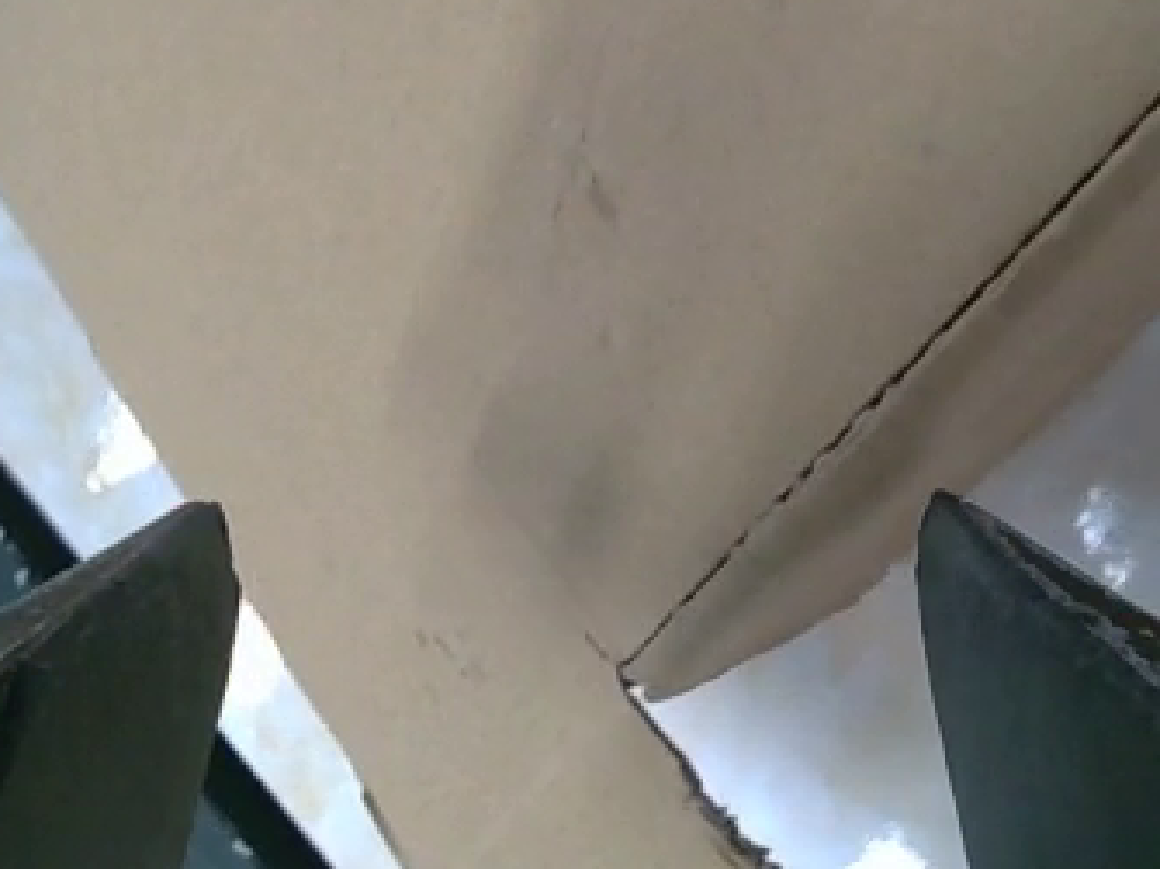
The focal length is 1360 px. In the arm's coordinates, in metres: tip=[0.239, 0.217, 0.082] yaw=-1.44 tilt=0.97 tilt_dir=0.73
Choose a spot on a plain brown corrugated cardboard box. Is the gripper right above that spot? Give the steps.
Plain brown corrugated cardboard box: at (600, 25)
Spot straight below the gripper: (625, 517)
Offset right in the image ≈ -0.001 m
Offset up in the image ≈ 0.056 m
Image right, in the arm's axes = (cos(yaw), sin(yaw)) = (cos(-1.44), sin(-1.44)) = (0.130, -0.991)
Image up, in the arm's axes = (-sin(yaw), cos(yaw)) = (0.991, 0.130)
Move = offset right * image right + offset up * image up = -0.001 * (0.130, -0.991) + 0.056 * (0.991, 0.130) = (0.055, 0.008) m
Goal = tip + move = (0.239, 0.217) + (0.055, 0.008) = (0.294, 0.225) m
Length of the move = sqrt(0.055^2 + 0.008^2) = 0.056 m
Lined up (within 0.02 m)? 0.056 >= 0.02, so no
